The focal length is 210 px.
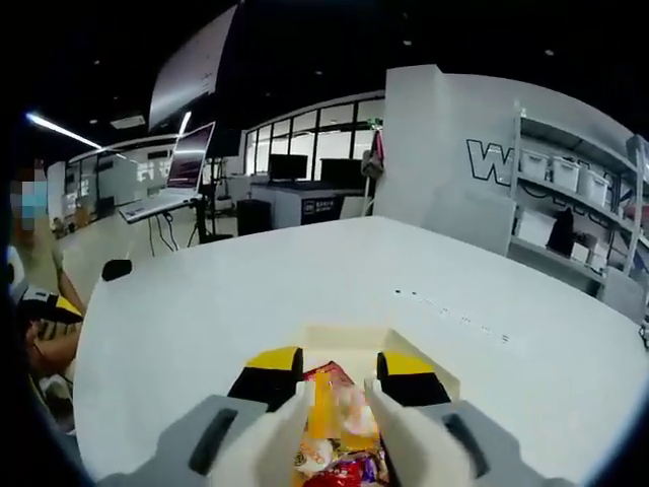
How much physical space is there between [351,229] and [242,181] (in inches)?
171.64

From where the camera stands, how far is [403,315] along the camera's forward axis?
33.8 cm

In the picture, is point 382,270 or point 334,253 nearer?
point 382,270

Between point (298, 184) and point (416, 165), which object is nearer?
point (416, 165)

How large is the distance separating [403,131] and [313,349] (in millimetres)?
2690

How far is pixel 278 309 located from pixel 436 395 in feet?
0.974

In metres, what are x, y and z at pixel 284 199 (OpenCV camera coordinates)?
(-0.590, -0.621, 2.301)

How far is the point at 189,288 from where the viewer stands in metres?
0.337

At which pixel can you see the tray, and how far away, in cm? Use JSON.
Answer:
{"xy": [349, 345], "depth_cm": 25.2}

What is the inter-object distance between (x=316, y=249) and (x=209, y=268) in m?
0.290

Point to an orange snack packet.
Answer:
(340, 399)

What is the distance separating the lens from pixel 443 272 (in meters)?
0.511

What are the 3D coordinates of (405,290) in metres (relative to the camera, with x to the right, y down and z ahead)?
(0.138, 0.073, 0.414)

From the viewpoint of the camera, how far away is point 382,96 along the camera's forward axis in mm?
2775

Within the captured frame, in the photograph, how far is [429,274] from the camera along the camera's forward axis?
1.618 ft

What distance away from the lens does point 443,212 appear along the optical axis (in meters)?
1.004

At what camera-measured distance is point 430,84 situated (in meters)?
1.790

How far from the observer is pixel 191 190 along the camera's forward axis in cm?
54.3

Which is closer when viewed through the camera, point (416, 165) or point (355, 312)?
point (355, 312)
